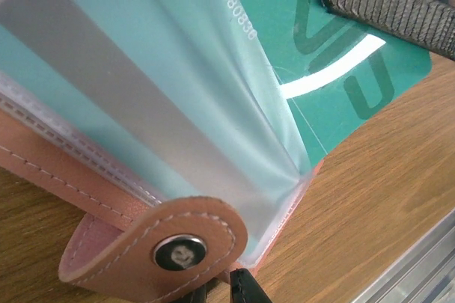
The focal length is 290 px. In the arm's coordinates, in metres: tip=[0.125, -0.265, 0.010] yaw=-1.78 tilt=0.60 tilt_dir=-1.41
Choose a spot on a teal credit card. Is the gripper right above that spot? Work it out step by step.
Teal credit card: pixel (341, 69)
Where the gripper would land: (217, 287)
Gap right in the picture ~ 0.036 m
Gap up in the picture ~ 0.067 m
Picture right, in the arm's axes = (cos(yaw), sin(yaw)) = (cos(-1.78), sin(-1.78)) = (-0.208, -0.978)
Picture up, in the arm's axes = (-sin(yaw), cos(yaw)) = (0.978, -0.208)
Move = gap right * picture right + gap up * picture up = 0.036 * (-0.208, -0.978) + 0.067 * (0.978, -0.208) = (0.058, -0.049) m
New position = tip + move = (0.125, -0.265) + (0.058, -0.049) = (0.183, -0.314) m
Distance to move = sqrt(0.058**2 + (-0.049)**2) = 0.076 m
Lined up (within 0.02 m)? 0.076 >= 0.02, so no
